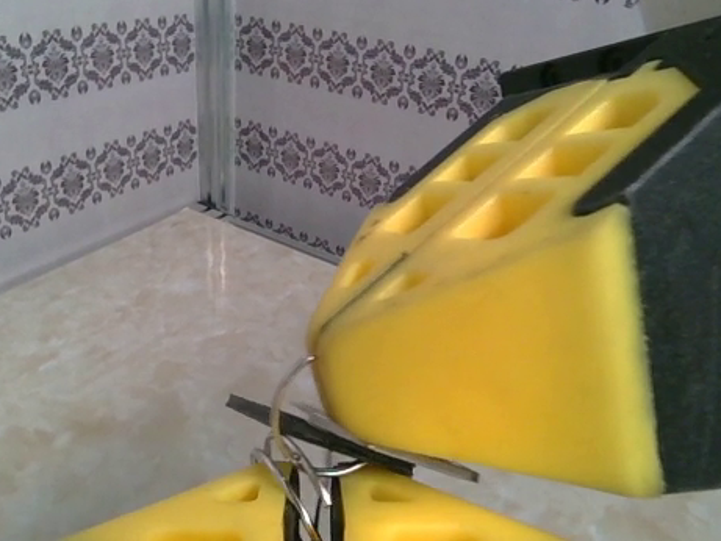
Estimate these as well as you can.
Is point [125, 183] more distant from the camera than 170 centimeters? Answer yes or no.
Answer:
No
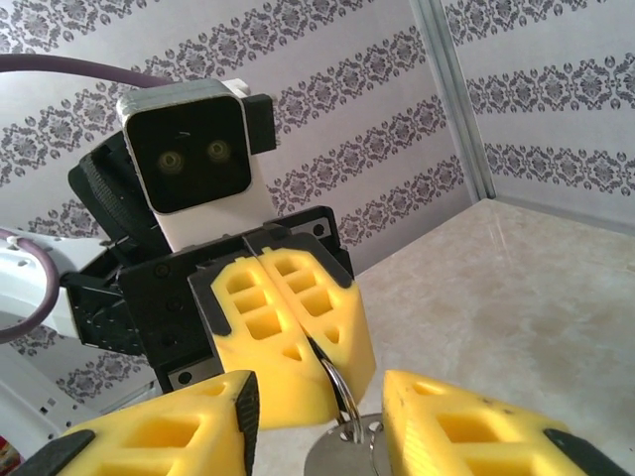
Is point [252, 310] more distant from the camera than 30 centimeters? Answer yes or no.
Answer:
No
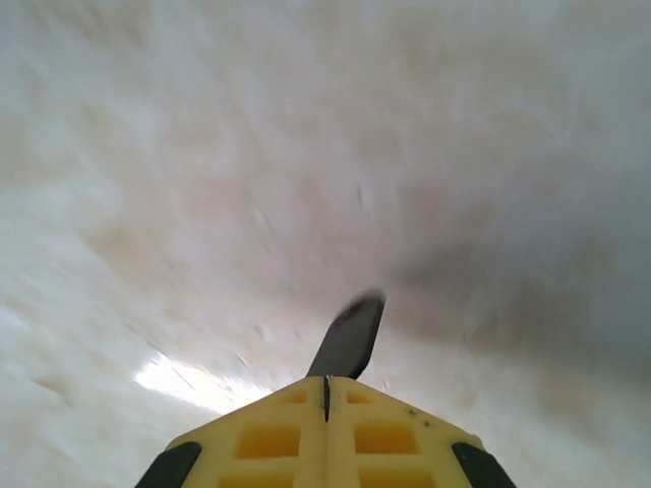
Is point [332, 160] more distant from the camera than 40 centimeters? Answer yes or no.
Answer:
No
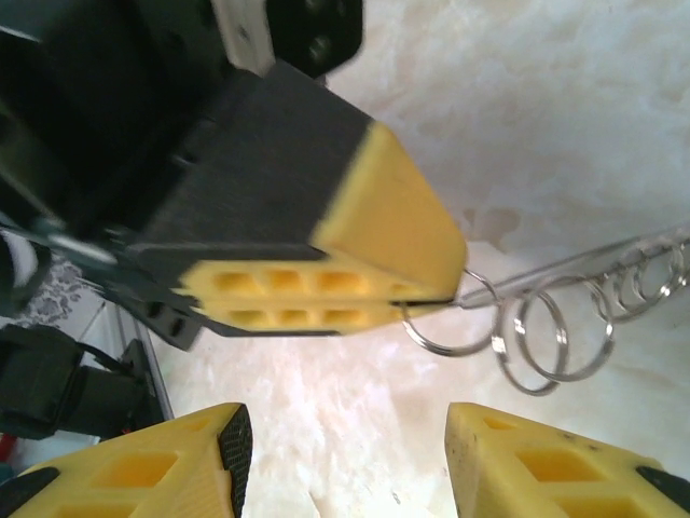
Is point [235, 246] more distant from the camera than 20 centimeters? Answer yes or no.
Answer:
No
